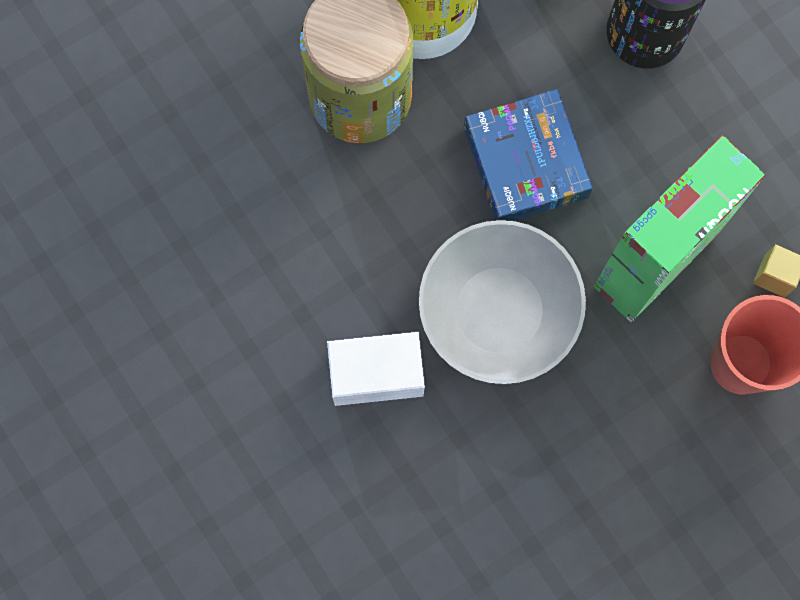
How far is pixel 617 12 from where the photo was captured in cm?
120.0

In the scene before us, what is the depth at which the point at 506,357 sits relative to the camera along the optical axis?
1.203m

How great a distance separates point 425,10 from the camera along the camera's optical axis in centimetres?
115.9

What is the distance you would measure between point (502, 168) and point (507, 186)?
0.015m

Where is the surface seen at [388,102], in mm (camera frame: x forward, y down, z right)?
(1163, -144, -8)

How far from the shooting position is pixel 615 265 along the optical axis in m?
1.129

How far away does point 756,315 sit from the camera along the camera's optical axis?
45.74 inches

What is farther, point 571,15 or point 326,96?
point 571,15

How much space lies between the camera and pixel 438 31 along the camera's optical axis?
120.5 centimetres

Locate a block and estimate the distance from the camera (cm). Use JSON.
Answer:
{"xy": [779, 271], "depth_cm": 118.6}

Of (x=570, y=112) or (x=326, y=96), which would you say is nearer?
(x=326, y=96)

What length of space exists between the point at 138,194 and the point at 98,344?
12.1cm

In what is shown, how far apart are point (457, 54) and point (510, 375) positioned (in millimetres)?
263

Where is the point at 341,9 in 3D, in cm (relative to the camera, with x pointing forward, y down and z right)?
(111.7, -20.3, -4.1)

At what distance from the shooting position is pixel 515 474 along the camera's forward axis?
1.193m

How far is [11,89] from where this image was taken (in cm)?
125.2

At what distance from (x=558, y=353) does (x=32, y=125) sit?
44.5 cm
